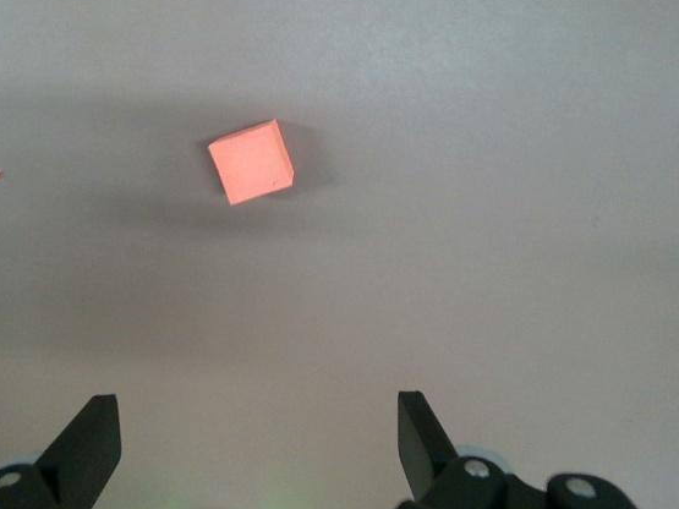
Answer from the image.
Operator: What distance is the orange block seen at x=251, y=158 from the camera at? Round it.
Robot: 44 cm
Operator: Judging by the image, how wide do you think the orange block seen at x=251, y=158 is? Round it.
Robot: 7 cm
